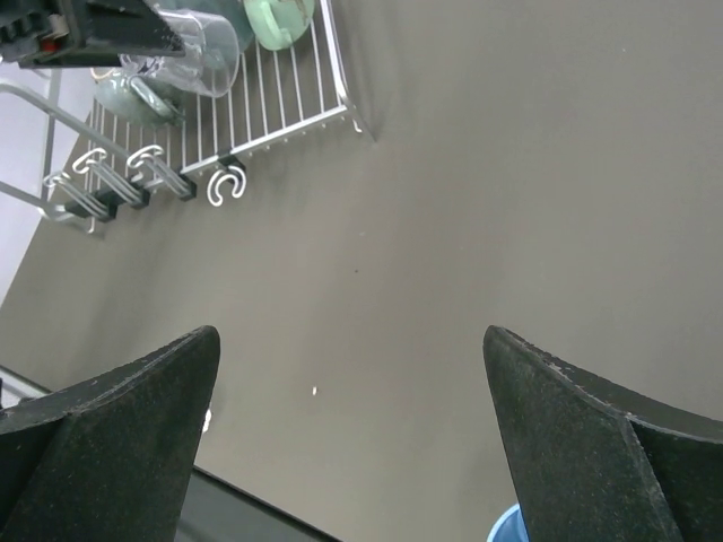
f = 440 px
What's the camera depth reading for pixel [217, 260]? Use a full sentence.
The depth at pixel [217, 260] is 54.5 centimeters.

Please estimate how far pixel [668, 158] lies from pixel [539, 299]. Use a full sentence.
A straight line from pixel [668, 158] to pixel [539, 299] would be 17.6 centimeters long.

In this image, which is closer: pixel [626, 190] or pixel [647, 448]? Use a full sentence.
In this photo, of pixel [626, 190] and pixel [647, 448], the one closer to the camera is pixel [647, 448].

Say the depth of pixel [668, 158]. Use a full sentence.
The estimated depth of pixel [668, 158] from the camera is 40.2 centimeters.

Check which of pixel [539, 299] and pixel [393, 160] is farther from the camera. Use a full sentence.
Comparing pixel [393, 160] and pixel [539, 299], the more distant object is pixel [393, 160].

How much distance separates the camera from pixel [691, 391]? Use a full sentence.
The photo places pixel [691, 391] at a depth of 34.7 centimeters.

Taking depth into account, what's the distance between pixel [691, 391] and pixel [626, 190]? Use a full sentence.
A straight line from pixel [691, 391] to pixel [626, 190] would be 18.2 centimeters long.

